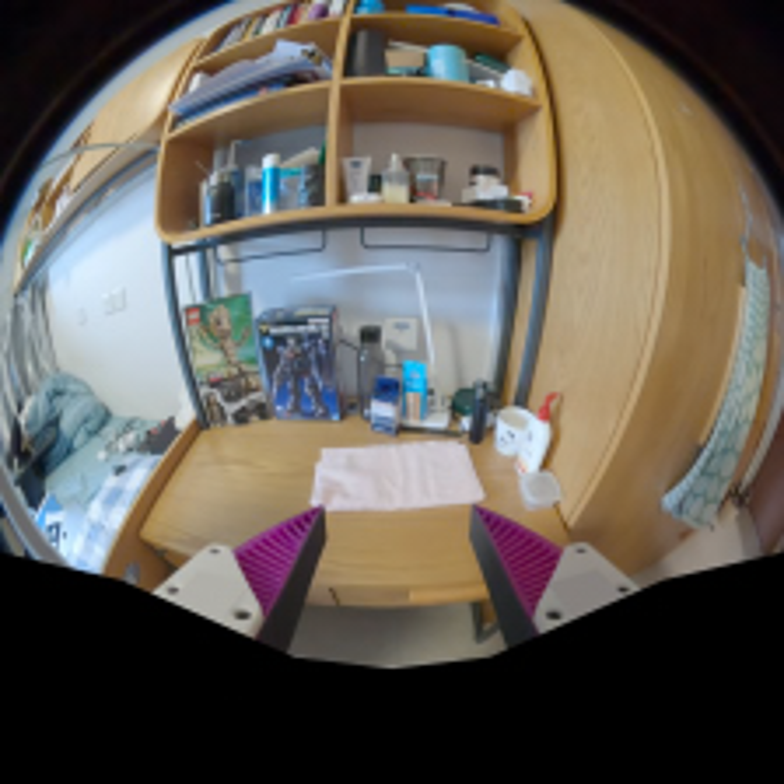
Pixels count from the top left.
1. Say which is nearer to the lens: the wooden panel or the wooden desk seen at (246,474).
The wooden panel
2. What's the camera's distance to the white mug? Measure in cm. No need to be exact.
67cm
3. Along whichever side is longest, how long is the white towel? Measure in cm. No need to be exact.
36cm
4. Can you estimate how far the wooden panel seen at (631,316) is from the white towel seen at (400,474)? Measure in cm. No need to be exact.
55cm
